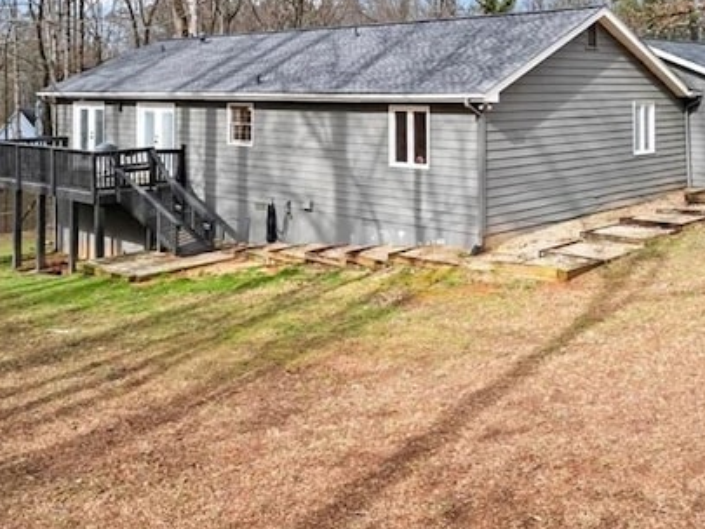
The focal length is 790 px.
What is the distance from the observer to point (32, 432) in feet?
21.9

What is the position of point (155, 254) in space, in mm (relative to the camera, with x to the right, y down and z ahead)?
(-3727, -192, 15121)

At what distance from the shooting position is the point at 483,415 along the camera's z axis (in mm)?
6435

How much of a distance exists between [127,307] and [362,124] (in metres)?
5.04

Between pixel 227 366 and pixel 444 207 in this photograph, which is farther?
pixel 444 207

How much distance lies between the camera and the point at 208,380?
7.86 meters

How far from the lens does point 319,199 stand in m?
14.7

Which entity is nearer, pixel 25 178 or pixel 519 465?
pixel 519 465

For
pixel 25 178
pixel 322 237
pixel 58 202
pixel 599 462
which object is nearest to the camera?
pixel 599 462

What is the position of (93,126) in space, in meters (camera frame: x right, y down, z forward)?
(-6.38, -3.41, 19.43)

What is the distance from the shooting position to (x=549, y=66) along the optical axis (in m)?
13.2

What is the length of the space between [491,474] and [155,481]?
2304 mm

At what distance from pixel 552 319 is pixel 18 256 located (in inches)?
496

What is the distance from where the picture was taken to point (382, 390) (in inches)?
284

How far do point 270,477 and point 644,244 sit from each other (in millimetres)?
8601

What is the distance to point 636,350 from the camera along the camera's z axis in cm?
773

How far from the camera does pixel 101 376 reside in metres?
8.15

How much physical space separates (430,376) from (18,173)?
1323 cm

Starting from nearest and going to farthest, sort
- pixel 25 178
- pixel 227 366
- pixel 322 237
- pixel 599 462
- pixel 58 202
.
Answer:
pixel 599 462 → pixel 227 366 → pixel 322 237 → pixel 25 178 → pixel 58 202

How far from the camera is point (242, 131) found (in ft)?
52.6

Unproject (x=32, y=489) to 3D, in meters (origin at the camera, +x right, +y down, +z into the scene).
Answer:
(-2.20, 1.54, 5.59)

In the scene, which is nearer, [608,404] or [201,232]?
[608,404]

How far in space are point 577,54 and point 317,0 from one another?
76.8 ft
